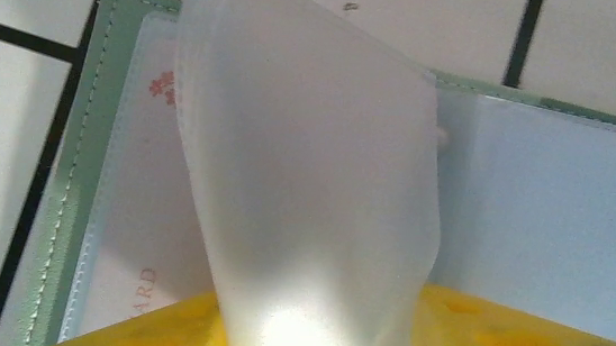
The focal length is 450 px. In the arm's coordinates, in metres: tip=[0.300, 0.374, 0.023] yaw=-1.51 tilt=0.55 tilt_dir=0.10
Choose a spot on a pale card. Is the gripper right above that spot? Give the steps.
Pale card: pixel (126, 249)
Spot straight below the gripper: (325, 311)
Error right in the image ≈ -0.047 m
Error up in the image ≈ 0.012 m
Image right, in the arm's axes = (cos(yaw), sin(yaw)) = (cos(-1.51), sin(-1.51)) = (0.061, -0.998)
Image up, in the arm's axes = (-sin(yaw), cos(yaw)) = (0.998, 0.061)
Move = error right · image right + error up · image up = -0.047 · (0.061, -0.998) + 0.012 · (0.998, 0.061) = (0.009, 0.048) m
Goal = tip + move = (0.300, 0.374) + (0.009, 0.048) = (0.309, 0.422) m
Length of the move = √(0.009² + 0.048²) = 0.049 m
Lined up (within 0.02 m)? 0.049 ≥ 0.02, so no
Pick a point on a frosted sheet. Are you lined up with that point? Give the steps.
Frosted sheet: pixel (310, 165)
Spot straight below the gripper: (325, 311)
Error right in the image ≈ -0.002 m
Error up in the image ≈ 0.030 m
Image right, in the arm's axes = (cos(yaw), sin(yaw)) = (cos(-1.51), sin(-1.51)) = (0.061, -0.998)
Image up, in the arm's axes = (-sin(yaw), cos(yaw)) = (0.998, 0.061)
Move = error right · image right + error up · image up = -0.002 · (0.061, -0.998) + 0.030 · (0.998, 0.061) = (0.030, 0.004) m
Goal = tip + move = (0.300, 0.374) + (0.030, 0.004) = (0.330, 0.378) m
Length of the move = √(0.030² + 0.004²) = 0.030 m
Lined up (within 0.02 m)? 0.030 ≥ 0.02, so no
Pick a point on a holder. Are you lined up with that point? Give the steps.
Holder: pixel (552, 199)
Spot straight below the gripper: (325, 311)
Error right in the image ≈ 0.053 m
Error up in the image ≈ 0.022 m
Image right, in the arm's axes = (cos(yaw), sin(yaw)) = (cos(-1.51), sin(-1.51)) = (0.061, -0.998)
Image up, in the arm's axes = (-sin(yaw), cos(yaw)) = (0.998, 0.061)
Move = error right · image right + error up · image up = 0.053 · (0.061, -0.998) + 0.022 · (0.998, 0.061) = (0.025, -0.052) m
Goal = tip + move = (0.300, 0.374) + (0.025, -0.052) = (0.325, 0.322) m
Length of the move = √(0.025² + (-0.052)²) = 0.058 m
Lined up (within 0.02 m)? 0.058 ≥ 0.02, so no
